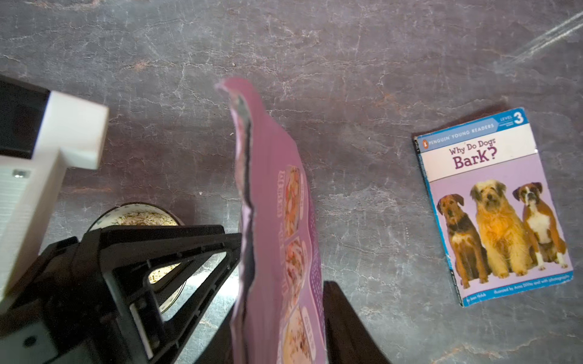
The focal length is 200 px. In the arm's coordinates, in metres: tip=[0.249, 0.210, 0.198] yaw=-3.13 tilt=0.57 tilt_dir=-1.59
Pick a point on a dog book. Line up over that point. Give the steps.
Dog book: pixel (502, 238)
Where the gripper would land: (286, 233)
Gap right in the picture ≈ 0.299 m
Gap up in the picture ≈ -0.004 m
Picture right, in the arm's axes = (cos(yaw), sin(yaw)) = (cos(-3.13), sin(-3.13)) = (-1.000, -0.012)
Picture up, in the arm's axes = (-sin(yaw), cos(yaw)) = (0.012, -1.000)
Move = gap right * picture right + gap up * picture up = 0.299 * (-1.000, -0.012) + (-0.004) * (0.012, -1.000) = (-0.299, 0.000) m
Goal = tip + move = (0.249, 0.210) + (-0.299, 0.000) = (-0.050, 0.210) m
Distance to move = sqrt((-0.299)^2 + 0.000^2) = 0.299 m
Lined up to begin with (within 0.02 m)? 0.299 >= 0.02, so no
